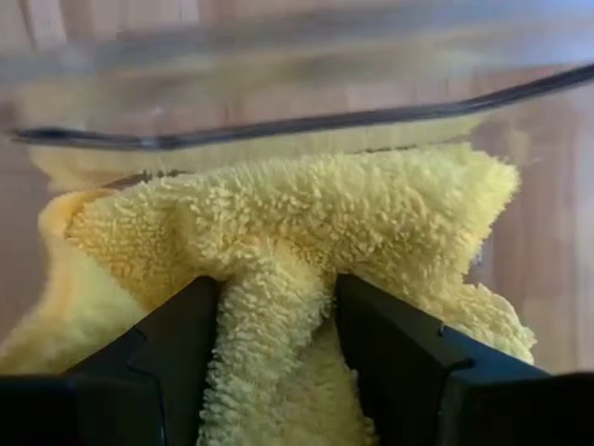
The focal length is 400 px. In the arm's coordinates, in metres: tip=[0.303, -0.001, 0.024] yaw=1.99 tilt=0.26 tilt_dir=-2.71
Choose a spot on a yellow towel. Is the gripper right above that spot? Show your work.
Yellow towel: pixel (335, 236)
Where the gripper would land: (280, 291)
Error right in the image ≈ 0.015 m
Error up in the image ≈ 0.015 m
Image right, in the arm's axes = (cos(yaw), sin(yaw)) = (cos(1.99), sin(1.99)) = (-0.407, 0.913)
Image up, in the arm's axes = (-sin(yaw), cos(yaw)) = (-0.913, -0.407)
Move = error right × image right + error up × image up = 0.015 × (-0.407, 0.913) + 0.015 × (-0.913, -0.407) = (-0.020, 0.008) m
New position = tip + move = (0.303, -0.001) + (-0.020, 0.008) = (0.283, 0.007) m
Length of the move = √((-0.020)² + 0.008²) = 0.022 m
Lined up (within 0.02 m)? 0.022 ≥ 0.02, so no
